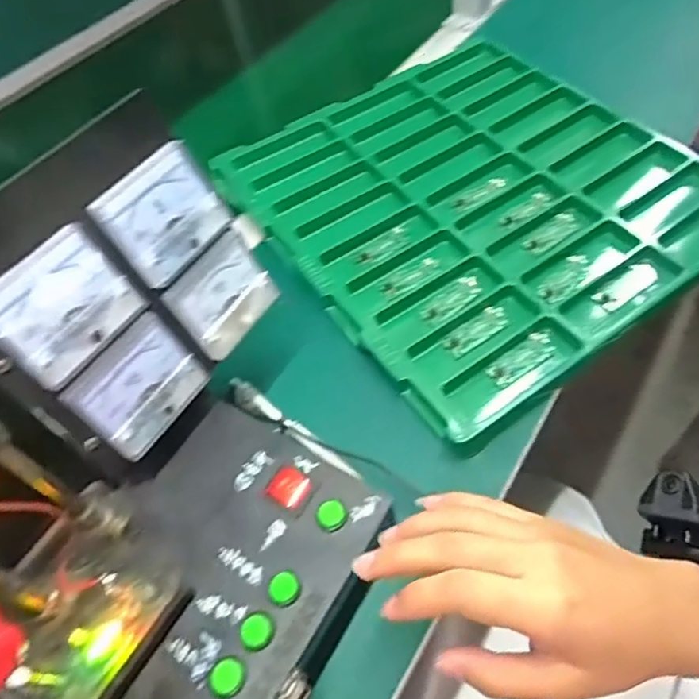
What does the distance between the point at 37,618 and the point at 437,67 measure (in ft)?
2.08

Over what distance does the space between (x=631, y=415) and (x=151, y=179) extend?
3.863 ft

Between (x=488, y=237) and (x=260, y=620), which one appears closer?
(x=260, y=620)

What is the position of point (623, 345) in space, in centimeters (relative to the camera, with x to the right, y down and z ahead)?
(59.2, -0.8, 121.5)

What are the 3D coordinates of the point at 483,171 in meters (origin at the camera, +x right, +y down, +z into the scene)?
(0.132, -0.175, 0.557)

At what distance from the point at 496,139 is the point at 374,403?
12.63 inches

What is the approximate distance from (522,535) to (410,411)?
6.65 inches

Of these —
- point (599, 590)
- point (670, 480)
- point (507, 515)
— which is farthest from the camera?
point (670, 480)

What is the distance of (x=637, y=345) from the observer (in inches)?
47.53

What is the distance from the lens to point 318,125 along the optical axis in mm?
612

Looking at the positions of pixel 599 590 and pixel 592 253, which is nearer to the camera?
pixel 599 590

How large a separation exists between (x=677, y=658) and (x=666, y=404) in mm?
1093

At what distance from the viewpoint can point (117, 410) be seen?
333mm

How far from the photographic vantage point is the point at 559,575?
24.8cm

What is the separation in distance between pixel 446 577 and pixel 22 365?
8.89 inches

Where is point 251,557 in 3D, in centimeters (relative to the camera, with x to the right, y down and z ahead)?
(-5.4, 11.6, 33.2)

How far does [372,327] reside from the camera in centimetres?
45.8

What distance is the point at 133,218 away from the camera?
0.33 m

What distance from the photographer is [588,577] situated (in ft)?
0.82

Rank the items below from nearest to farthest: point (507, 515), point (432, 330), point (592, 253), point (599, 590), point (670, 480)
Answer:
1. point (599, 590)
2. point (507, 515)
3. point (670, 480)
4. point (432, 330)
5. point (592, 253)

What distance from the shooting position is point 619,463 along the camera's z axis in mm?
1227

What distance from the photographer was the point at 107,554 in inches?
12.55

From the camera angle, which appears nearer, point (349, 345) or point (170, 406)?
point (170, 406)
